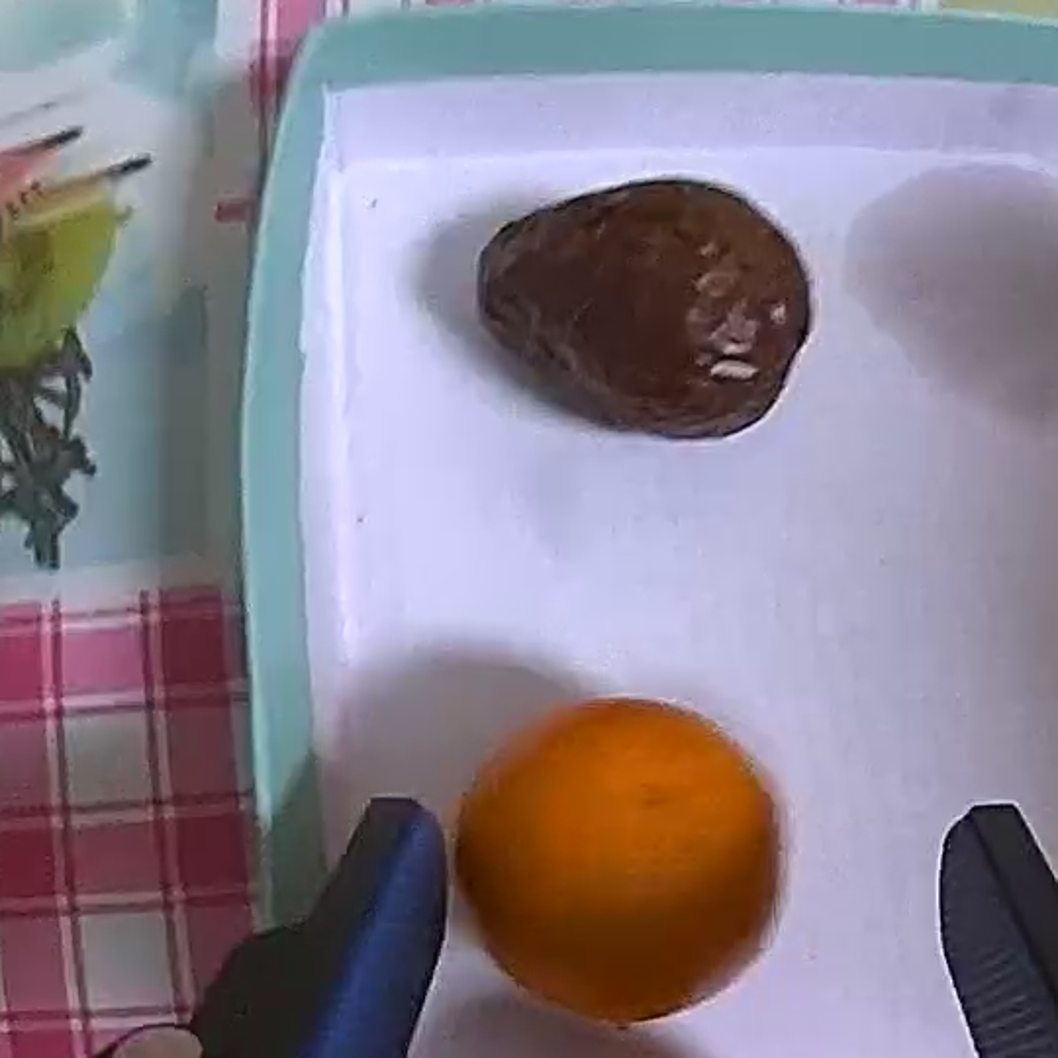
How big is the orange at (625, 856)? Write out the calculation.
Physical size ≈ 3.3 cm
Endpoints: (504, 971), (742, 746)
Apparent size = √((742 − 504)² + (971 − 746)²) = 328 px
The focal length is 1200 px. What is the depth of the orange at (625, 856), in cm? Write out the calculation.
Distance from the camera = focal length × physical size ÷ apparent size = 1200 × 3.3 ÷ 328 = 12.1 cm
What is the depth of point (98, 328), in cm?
15.7
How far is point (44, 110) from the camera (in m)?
0.168
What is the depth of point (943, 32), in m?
0.169
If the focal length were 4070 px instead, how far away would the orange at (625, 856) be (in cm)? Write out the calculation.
Distance from the camera = focal length × physical size ÷ apparent size = 4070 × 3.3 ÷ 328 = 40.9 cm
